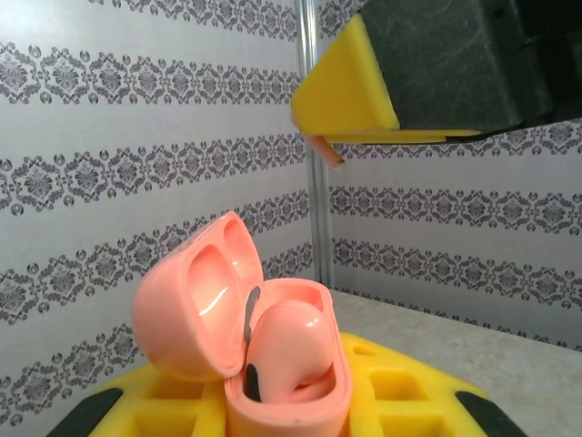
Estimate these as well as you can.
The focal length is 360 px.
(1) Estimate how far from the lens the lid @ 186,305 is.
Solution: The lid @ 186,305 sits 0.051 m from the camera.
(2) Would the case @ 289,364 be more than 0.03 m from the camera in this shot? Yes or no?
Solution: Yes
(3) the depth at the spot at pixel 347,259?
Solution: The estimated depth of the spot at pixel 347,259 from the camera is 0.897 m.
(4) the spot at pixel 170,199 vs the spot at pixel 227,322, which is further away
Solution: Comparing how far the spot at pixel 170,199 and the spot at pixel 227,322 are from the camera, the farther is the spot at pixel 170,199.
